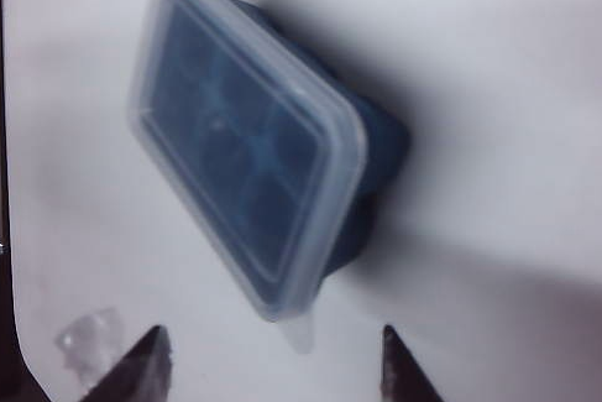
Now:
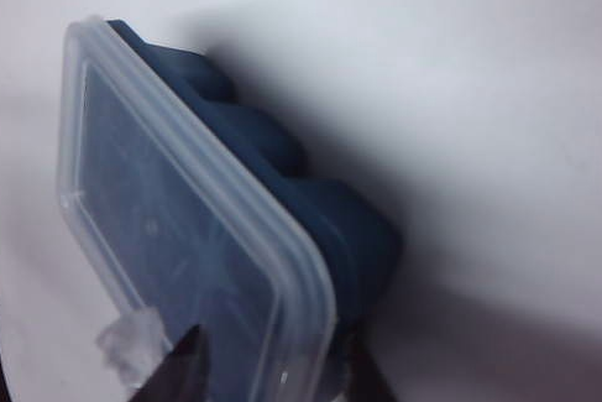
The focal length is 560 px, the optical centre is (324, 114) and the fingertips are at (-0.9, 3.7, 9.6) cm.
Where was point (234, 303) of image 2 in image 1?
[280, 175]
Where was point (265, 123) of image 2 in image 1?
[306, 53]
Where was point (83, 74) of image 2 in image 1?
[166, 11]
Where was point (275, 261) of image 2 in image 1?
[326, 123]
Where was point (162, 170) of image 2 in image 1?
[225, 82]
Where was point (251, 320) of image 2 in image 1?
[294, 183]
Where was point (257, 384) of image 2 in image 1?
[299, 218]
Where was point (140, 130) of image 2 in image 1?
[216, 48]
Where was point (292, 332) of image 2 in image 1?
[332, 170]
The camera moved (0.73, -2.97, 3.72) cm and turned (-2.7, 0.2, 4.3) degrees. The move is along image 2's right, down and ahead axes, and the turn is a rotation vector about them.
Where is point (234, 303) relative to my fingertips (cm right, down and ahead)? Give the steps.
Same point in image 1: (280, 175)
Lens distortion: small
With the camera's turn undone = (280, 175) rotated by (2.7, -0.2, -4.3) degrees = (282, 152)
Parallax in y = 152 - 303 = -151 px
Pixels from centre = 152 - 114 = 38 px
Depth = (focal length · move down - pixels from centre · move ahead) / parallax = (560 · (-2.97) - 38 · 3.72) / (-151) = (-1663.2 - 141.36) / (-151) = -1804.56 / (-151) = 12.0 cm
Right of the camera = (x - centre x) · depth / focal length = (234 - 324) · 12.0 / 560 = -1.9 cm
Down from the camera = (y - centre y) · depth / focal length = (303 - 114) · 12.0 / 560 = 4.0 cm
Offset = (right, down, depth) - fingertips = (-1.9, 4.0, 12.0) - (-0.9, 3.7, 9.6) = (-1.0, 0.3, 2.4) cm
Would closing now pinch that exact spot? no
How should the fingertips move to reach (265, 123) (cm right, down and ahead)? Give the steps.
Same point in image 1: (306, 53)
Lens distortion: small
With the camera's turn undone = (306, 53) rotated by (2.7, -0.2, -4.3) degrees = (298, 28)
Parallax in y = 28 - 123 = -95 px
Pixels from centre = 28 - 114 = -86 px
Depth = (focal length · move down - pixels from centre · move ahead) / parallax = (560 · (-2.97) - (-86) · 3.72) / (-95) = (-1663.2 - (-319.92)) / (-95) = -1343.28 / (-95) = 14.1 cm
Right of the camera = (x - centre x) · depth / focal length = (265 - 324) · 14.1 / 560 = -1.5 cm
Down from the camera = (y - centre y) · depth / focal length = (123 - 114) · 14.1 / 560 = 0.2 cm
Offset = (right, down, depth) - fingertips = (-1.5, 0.2, 14.1) - (-0.9, 3.7, 9.6) = (-0.6, -3.5, 4.5) cm
Would closing now pinch that exact spot? no
